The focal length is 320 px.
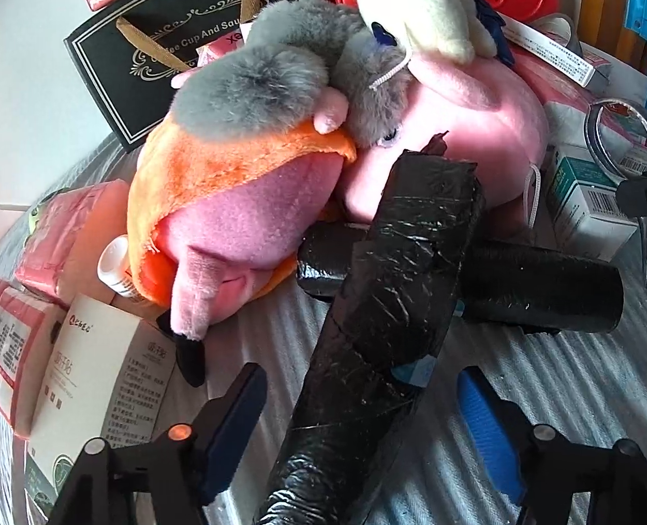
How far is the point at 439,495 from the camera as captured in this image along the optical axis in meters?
0.093

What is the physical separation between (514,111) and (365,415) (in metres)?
0.126

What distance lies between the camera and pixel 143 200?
0.371ft

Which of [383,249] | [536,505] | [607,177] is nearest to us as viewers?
[536,505]

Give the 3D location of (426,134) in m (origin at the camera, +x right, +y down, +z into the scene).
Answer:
(0.040, -0.053, 0.116)

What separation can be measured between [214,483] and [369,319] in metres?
0.063

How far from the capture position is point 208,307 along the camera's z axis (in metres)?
0.127

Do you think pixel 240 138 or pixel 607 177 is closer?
pixel 240 138

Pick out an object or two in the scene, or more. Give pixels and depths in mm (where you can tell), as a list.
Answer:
- white box (96, 380): 117 mm
- black gift bag (194, 34)

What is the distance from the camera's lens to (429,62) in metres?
0.090

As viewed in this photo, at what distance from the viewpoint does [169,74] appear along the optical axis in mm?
274

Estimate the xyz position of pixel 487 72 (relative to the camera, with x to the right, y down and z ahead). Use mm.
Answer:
(67, -84, 106)

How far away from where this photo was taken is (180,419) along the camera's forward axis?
0.133m

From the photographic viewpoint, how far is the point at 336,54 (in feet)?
0.413

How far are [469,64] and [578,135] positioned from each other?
3.62 inches

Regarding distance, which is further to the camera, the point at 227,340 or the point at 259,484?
the point at 227,340

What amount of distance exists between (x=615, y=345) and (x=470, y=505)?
0.105 metres

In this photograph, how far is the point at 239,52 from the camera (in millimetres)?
100
